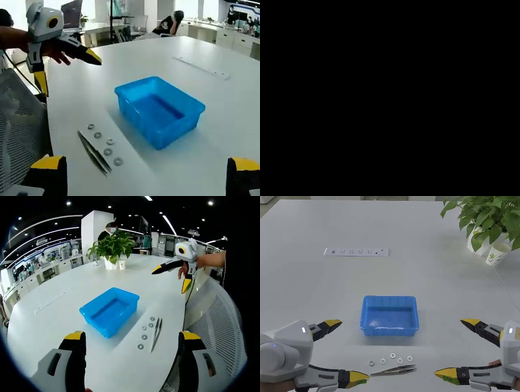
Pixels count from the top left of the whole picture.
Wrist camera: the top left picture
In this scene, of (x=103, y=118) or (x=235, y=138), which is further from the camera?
(x=103, y=118)

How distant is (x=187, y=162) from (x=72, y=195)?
19.2cm

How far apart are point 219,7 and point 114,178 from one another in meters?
6.66

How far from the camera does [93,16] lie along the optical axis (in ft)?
11.64

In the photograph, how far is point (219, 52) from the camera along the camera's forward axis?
77.6 cm

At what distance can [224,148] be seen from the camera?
21.7 centimetres

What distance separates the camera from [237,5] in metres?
3.71

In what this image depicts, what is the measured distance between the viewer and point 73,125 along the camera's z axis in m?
0.30

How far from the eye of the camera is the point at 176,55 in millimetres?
683

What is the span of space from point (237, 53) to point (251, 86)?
1.940ft

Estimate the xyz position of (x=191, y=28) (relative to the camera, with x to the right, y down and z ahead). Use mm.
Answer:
(1341, -1567, 2763)

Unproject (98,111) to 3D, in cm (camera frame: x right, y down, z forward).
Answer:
(-7.6, 3.4, 34.2)

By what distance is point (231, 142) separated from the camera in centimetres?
22.6

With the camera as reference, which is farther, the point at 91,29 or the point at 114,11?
the point at 91,29

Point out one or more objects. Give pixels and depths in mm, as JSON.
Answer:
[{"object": "container", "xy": [136, 118], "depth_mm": 275}]

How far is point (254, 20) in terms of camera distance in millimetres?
3030

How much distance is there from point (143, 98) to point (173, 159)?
18.9cm

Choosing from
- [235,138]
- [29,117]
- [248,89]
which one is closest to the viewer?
[235,138]
